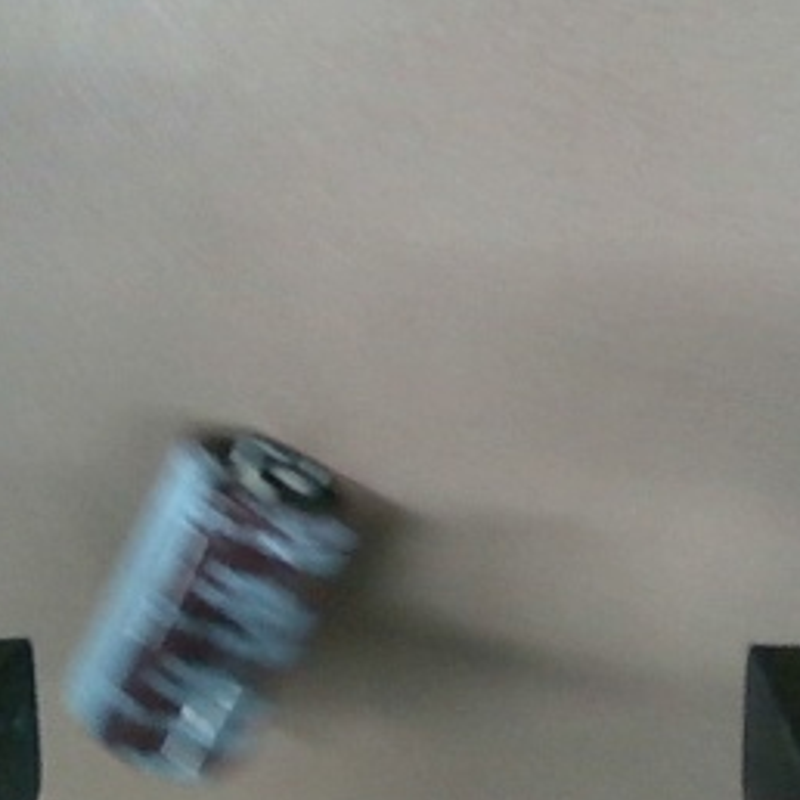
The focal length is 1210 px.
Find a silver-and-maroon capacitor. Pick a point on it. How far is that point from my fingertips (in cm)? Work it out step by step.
Where the fingertips would meet: at (390, 709), depth ≈ 16.4 cm
Silver-and-maroon capacitor: at (215, 606), depth ≈ 17.8 cm
Forward = object depth - fingertip depth = 17.8 - 16.4 = 1.4 cm
Right of the fingertips ≈ -2.7 cm
Down from the fingertips ≈ -1.0 cm
Distance = sqrt(forward^2 + right^2 + down^2) = sqrt(1.4^2 + (-2.7)^2 + (-1.0)^2) = 3.2 cm
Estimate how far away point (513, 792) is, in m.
0.206
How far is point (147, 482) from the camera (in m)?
0.207
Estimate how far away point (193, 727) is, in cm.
18.0
